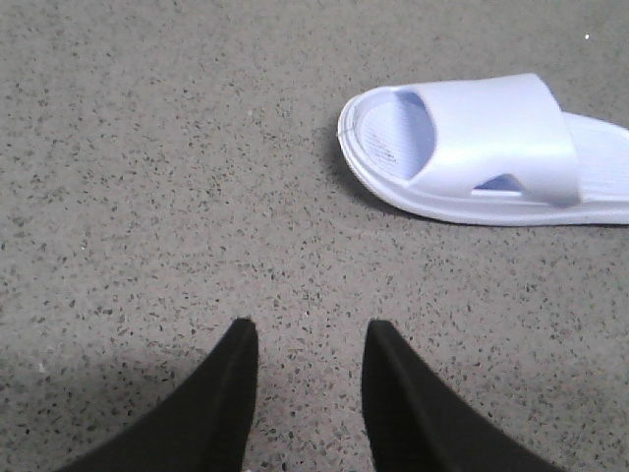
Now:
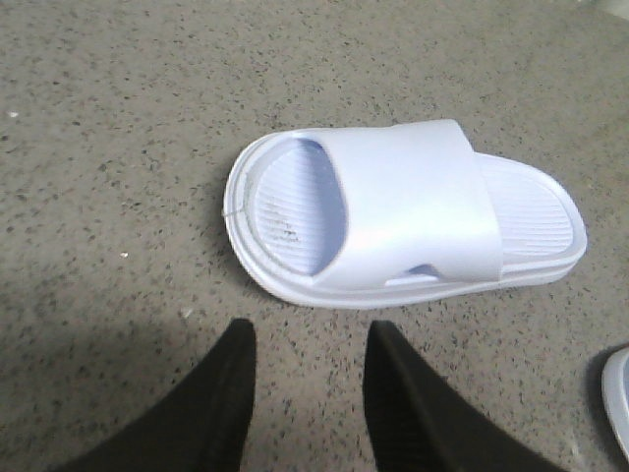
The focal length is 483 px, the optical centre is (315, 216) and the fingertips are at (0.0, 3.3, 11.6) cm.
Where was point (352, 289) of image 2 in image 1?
[441, 194]
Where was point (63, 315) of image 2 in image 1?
[226, 197]
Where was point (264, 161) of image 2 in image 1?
[369, 104]
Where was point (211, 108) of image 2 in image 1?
[326, 79]
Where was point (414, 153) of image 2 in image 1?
[496, 93]
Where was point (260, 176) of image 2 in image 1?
[365, 114]
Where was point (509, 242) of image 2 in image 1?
[595, 183]
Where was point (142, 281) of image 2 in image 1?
[278, 184]
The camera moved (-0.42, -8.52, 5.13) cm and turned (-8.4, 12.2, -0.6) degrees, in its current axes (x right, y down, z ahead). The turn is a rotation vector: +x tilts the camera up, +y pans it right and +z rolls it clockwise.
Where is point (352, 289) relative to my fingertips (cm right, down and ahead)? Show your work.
In image 1: (441, 194)
Lens distortion: small
With the camera's turn undone = (441, 194) rotated by (8.4, -12.2, 0.6) degrees = (337, 124)
Shift in y = 124 - 289 = -165 px
Pixels from centre = 124 - 216 = -92 px
Depth = (focal length * move down - pixels from centre * move ahead) / shift = (483 * (-8.52) - (-92) * 5.13) / (-165) = (-4115.16 - (-471.96)) / (-165) = -3643.2 / (-165) = 22.1 cm
Right of the camera = (x - centre x) * depth / focal length = (352 - 315) * 22.1 / 483 = 1.7 cm
Down from the camera = (y - centre y) * depth / focal length = (289 - 216) * 22.1 / 483 = 3.3 cm
Offset = (right, down, depth) - fingertips = (1.7, 3.3, 22.1) - (0.0, 3.3, 11.6) = (1.7, 0.0, 10.5) cm
Between the fingers? no
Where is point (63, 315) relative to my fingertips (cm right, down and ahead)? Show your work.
In image 1: (226, 197)
Lens distortion: small
With the camera's turn undone = (226, 197) rotated by (8.4, -12.2, 0.6) degrees = (111, 120)
Shift in y = 120 - 315 = -195 px
Pixels from centre = 120 - 216 = -96 px
Depth = (focal length * move down - pixels from centre * move ahead) / shift = (483 * (-8.52) - (-96) * 5.13) / (-195) = (-4115.16 - (-492.48)) / (-195) = -3622.68 / (-195) = 18.6 cm
Right of the camera ~ -9.6 cm
Down from the camera ~ 3.7 cm
Offset = (right, down, depth) - fingertips = (-9.6, 3.7, 18.6) - (0.0, 3.3, 11.6) = (-9.6, 0.4, 7.0) cm
Between the fingers? no
